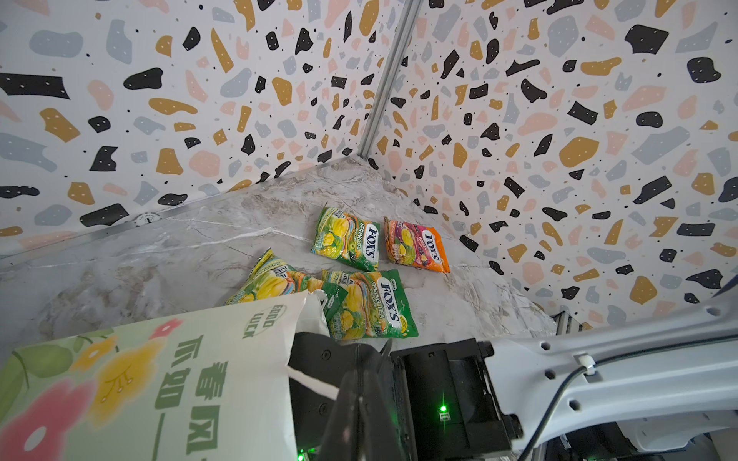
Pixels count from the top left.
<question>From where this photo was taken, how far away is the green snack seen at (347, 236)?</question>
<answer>21.5 inches</answer>
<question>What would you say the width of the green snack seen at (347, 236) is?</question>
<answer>5.5 inches</answer>
